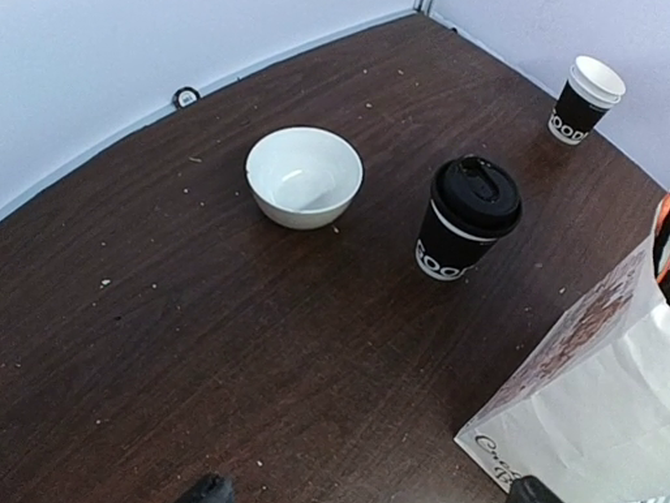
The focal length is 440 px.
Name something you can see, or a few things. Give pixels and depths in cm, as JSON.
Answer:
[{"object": "round white bowl", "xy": [304, 177], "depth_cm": 48.1}, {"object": "takeout coffee", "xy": [468, 219], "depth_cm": 35.9}, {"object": "dark brown wooden counter", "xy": [133, 340], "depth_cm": 38.2}]

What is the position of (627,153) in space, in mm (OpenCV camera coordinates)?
(551, -196, 692)

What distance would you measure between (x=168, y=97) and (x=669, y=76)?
79.8cm

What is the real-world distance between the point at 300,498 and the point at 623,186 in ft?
2.090

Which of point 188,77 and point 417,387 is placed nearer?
point 417,387

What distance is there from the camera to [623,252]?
1.684 feet

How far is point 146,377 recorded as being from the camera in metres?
0.365

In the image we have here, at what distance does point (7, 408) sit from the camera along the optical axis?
1.068ft

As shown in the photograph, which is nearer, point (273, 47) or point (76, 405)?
point (76, 405)

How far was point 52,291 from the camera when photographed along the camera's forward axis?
397 millimetres

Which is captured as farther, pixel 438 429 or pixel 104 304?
pixel 104 304

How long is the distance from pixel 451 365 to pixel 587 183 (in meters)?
0.382

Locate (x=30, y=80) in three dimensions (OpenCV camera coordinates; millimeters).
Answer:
(-346, -196, 392)

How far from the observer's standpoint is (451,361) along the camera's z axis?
40.7 cm

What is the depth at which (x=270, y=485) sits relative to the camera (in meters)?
0.329

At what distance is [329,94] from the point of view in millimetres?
601

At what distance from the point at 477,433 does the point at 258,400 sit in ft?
0.625

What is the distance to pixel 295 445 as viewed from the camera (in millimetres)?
351
